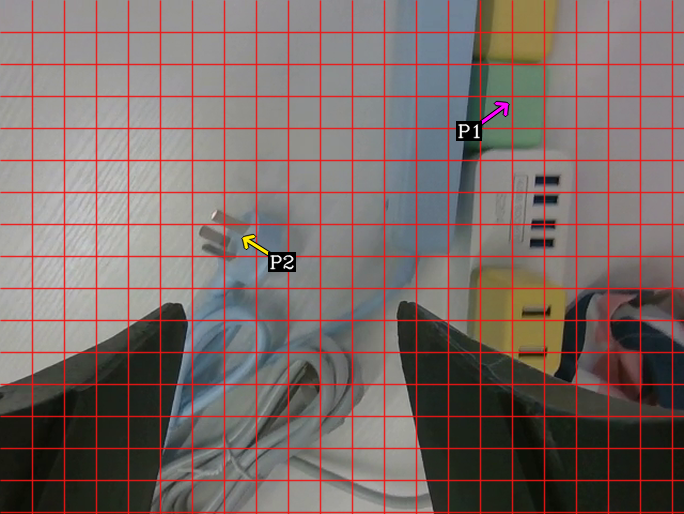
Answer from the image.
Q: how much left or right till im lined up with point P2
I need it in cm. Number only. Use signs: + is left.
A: +2.4
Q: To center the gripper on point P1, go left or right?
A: right
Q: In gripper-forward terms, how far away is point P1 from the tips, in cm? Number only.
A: 11.7
